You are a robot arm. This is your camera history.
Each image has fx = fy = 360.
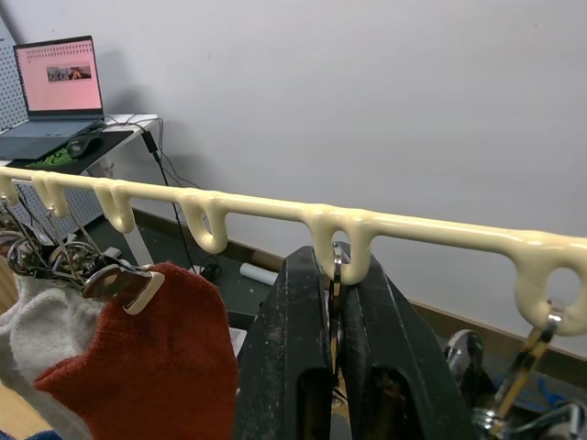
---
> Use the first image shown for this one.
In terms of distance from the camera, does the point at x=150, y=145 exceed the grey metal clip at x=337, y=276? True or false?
true
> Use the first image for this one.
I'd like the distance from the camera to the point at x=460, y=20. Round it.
64cm
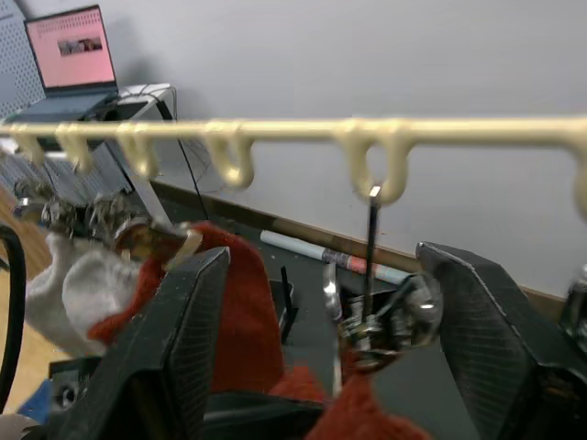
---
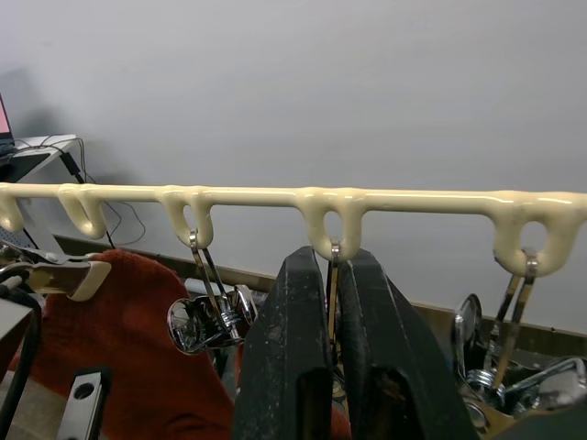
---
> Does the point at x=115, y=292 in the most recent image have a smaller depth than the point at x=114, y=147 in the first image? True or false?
true
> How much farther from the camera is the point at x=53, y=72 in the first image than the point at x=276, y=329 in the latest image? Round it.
99cm
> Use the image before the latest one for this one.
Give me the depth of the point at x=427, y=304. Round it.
9cm
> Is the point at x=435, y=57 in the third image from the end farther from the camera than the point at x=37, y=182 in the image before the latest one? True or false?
true
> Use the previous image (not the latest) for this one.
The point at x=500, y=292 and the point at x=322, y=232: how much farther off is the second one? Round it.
111cm
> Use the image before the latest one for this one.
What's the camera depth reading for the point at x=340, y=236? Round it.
114cm
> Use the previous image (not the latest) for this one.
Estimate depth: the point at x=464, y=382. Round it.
8cm
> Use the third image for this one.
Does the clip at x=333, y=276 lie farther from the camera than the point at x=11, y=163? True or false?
false
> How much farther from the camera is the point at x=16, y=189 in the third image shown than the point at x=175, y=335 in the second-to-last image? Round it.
7cm
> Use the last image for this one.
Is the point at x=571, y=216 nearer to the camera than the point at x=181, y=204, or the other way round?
the point at x=571, y=216
